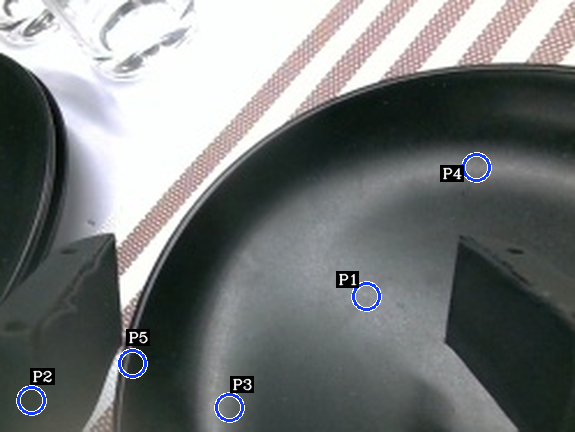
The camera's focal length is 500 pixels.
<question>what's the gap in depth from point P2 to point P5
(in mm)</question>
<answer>around 87mm</answer>
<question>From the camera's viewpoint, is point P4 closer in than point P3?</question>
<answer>no</answer>
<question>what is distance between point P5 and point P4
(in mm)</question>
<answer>around 132mm</answer>
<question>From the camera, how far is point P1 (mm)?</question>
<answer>around 168mm</answer>
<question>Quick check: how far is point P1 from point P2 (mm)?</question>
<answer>around 120mm</answer>
